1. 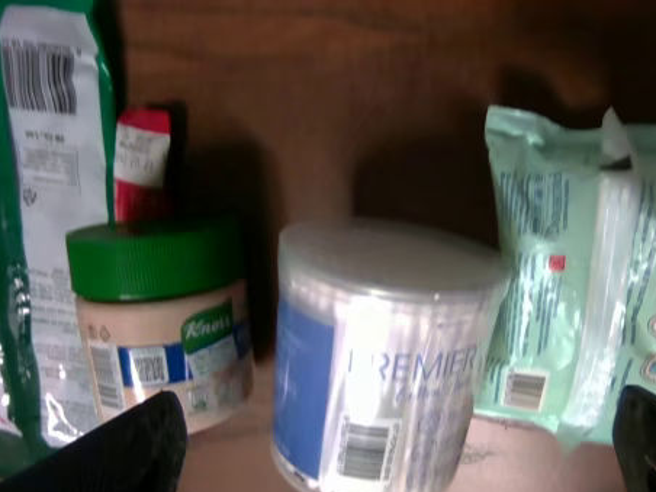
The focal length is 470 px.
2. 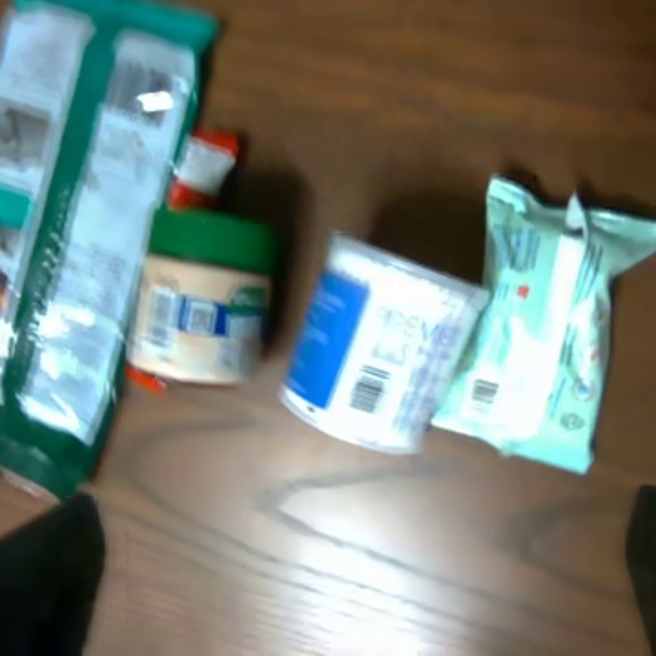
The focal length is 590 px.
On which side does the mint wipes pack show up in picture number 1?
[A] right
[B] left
[A]
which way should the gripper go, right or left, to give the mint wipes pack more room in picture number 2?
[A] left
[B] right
[A]
